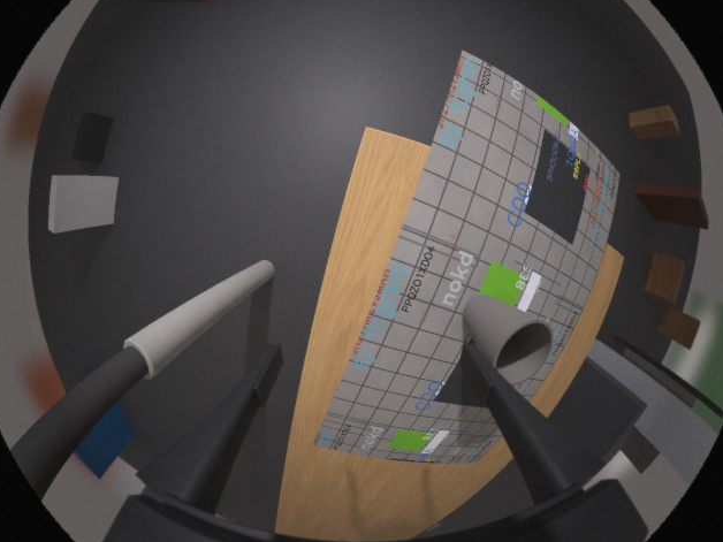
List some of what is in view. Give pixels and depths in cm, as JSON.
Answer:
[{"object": "cup", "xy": [499, 327], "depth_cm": 20.8}]

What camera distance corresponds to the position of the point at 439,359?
0.319m

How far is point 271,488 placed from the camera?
5.011ft

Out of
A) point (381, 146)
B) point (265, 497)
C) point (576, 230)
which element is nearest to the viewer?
point (381, 146)

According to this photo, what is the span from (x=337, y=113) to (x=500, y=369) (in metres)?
1.050

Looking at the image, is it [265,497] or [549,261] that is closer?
[549,261]

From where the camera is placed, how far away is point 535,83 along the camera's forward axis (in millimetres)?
809

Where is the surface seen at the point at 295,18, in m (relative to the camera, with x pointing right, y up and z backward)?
(-0.335, 1.280, -0.739)

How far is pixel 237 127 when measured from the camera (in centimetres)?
88.8

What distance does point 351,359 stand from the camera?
31.7cm

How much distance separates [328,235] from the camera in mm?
1011

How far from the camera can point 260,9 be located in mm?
702

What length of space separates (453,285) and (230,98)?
1.246 meters

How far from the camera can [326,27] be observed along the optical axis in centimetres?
76.2

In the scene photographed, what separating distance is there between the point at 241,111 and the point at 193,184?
41.7cm

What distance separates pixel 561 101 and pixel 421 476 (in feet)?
5.867

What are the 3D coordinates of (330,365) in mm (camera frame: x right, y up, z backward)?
(-42, -130, -320)

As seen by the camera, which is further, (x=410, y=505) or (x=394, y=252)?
(x=410, y=505)
